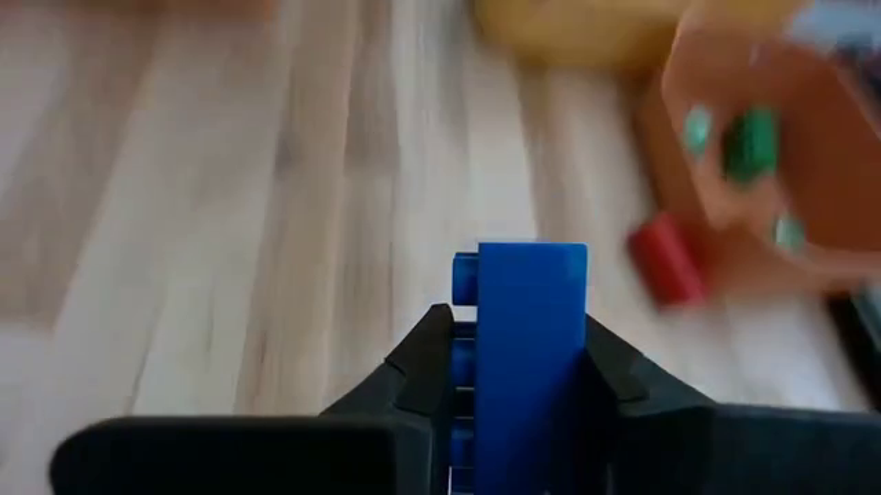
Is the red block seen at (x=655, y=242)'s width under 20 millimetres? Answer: No.
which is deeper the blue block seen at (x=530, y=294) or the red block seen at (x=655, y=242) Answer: The red block.
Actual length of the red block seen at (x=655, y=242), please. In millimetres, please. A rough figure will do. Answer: 57 millimetres.
